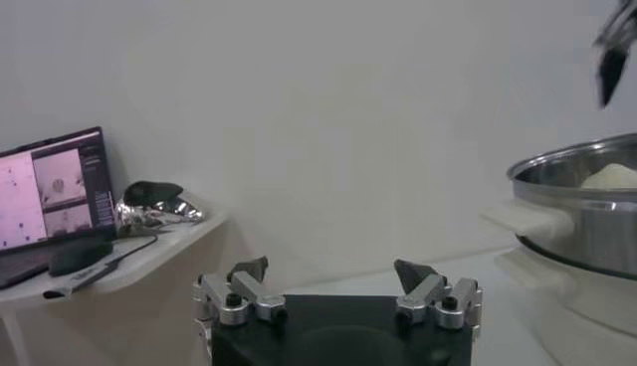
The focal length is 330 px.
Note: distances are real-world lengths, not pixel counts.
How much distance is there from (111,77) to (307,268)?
618 millimetres

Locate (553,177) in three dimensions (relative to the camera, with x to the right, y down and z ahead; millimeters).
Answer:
(310, -9, 430)

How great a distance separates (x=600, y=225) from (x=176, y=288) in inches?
32.19

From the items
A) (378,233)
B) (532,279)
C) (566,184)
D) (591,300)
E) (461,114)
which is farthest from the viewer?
(378,233)

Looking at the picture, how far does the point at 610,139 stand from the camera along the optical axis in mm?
430

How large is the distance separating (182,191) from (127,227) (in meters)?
0.133

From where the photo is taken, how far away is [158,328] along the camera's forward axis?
32.35 inches

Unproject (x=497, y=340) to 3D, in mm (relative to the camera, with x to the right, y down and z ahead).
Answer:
(239, 210, 437)

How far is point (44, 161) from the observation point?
750 millimetres

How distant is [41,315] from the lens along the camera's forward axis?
857 millimetres

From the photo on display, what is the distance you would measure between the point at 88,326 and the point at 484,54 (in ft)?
3.733

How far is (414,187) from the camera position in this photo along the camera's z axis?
69.2 cm

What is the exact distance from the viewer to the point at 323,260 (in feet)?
2.429

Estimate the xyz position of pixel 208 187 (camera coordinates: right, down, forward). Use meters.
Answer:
(-0.254, 0.007, 0.744)

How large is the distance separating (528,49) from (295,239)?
609 mm

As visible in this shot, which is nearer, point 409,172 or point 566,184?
point 566,184

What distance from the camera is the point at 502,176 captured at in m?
0.670

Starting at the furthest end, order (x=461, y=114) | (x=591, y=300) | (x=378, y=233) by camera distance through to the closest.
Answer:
(x=378, y=233) → (x=461, y=114) → (x=591, y=300)

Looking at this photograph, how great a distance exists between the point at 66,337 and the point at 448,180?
104.3cm

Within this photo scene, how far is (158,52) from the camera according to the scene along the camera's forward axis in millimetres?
712

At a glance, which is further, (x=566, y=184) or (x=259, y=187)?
(x=259, y=187)

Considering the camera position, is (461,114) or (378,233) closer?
(461,114)

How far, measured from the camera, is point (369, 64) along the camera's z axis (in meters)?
0.664
